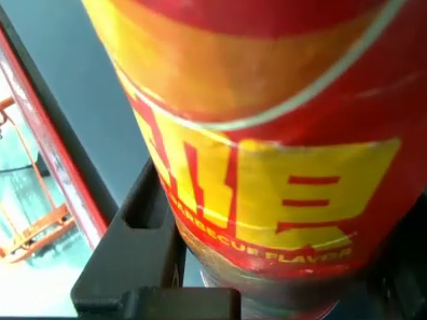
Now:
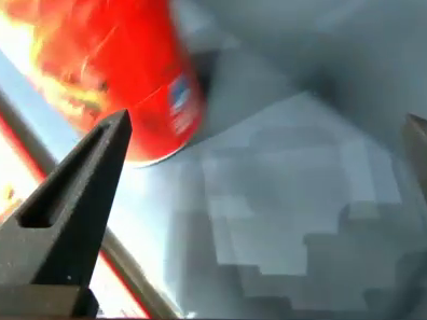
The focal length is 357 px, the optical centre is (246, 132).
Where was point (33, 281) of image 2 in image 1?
on the gripper
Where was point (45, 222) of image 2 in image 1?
on the gripper
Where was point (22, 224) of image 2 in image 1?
on the gripper
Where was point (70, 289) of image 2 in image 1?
on the gripper
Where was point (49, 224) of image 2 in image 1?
on the gripper
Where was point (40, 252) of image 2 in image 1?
on the gripper
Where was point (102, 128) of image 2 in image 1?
on the gripper
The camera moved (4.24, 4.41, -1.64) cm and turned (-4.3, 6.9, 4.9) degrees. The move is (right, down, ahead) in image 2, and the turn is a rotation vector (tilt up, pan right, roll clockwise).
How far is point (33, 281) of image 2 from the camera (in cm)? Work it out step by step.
In image 1: it moves with the camera, so can't triangulate
Depth by eye ~ 6.5 cm
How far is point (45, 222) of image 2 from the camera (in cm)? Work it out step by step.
In image 1: it moves with the camera, so can't triangulate
Depth by eye ~ 8.2 cm
